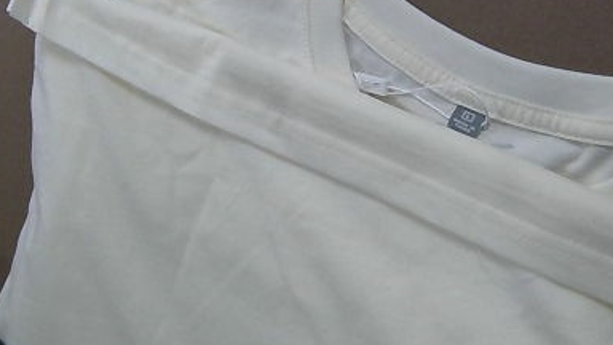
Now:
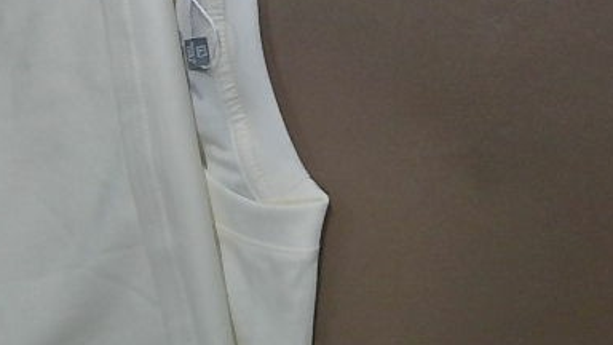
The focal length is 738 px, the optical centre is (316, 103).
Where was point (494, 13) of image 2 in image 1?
out of view
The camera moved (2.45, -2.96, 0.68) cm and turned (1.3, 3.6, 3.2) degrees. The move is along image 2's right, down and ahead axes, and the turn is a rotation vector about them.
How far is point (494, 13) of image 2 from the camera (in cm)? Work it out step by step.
Same point in image 1: out of view, so can't triangulate
Depth ≈ 30.9 cm
